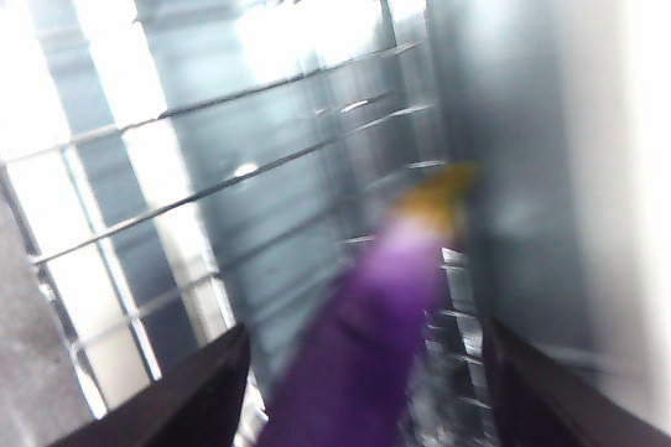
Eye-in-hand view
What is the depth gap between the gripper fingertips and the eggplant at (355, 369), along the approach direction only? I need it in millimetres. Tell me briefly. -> 32 mm more.
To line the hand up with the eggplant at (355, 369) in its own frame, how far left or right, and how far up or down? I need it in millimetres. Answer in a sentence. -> It's 4 mm to the left and 32 mm down.
